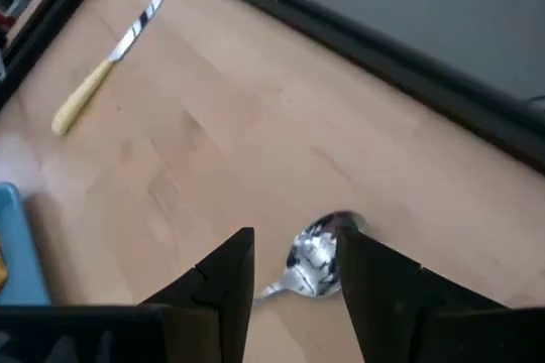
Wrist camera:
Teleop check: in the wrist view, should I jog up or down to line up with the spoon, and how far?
62mm down
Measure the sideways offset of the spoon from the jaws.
16mm to the right
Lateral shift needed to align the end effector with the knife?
252mm to the left
